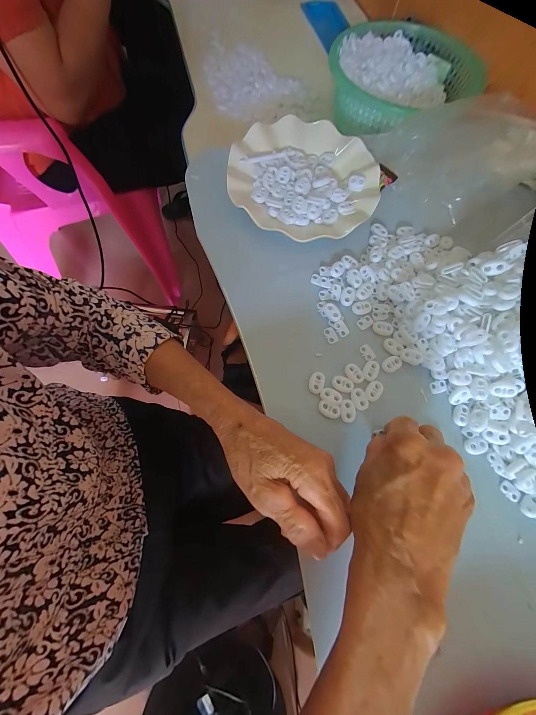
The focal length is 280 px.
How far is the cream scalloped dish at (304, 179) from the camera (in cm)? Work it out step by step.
Endpoints: (226, 176), (380, 176)
Physical size ≈ 18.9 cm
Size in pixels = 380 - 226 = 154 px
Distance from the camera = focal length × physical size / size in pixels = 280 × 18.9 / 154 = 34.4 cm
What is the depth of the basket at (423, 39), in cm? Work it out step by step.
Endpoints: (330, 73), (486, 73)
Physical size ≈ 24.9 cm
Size in pixels = 486 - 330 = 156 px
Distance from the camera = focal length × physical size / size in pixels = 280 × 24.9 / 156 = 44.7 cm
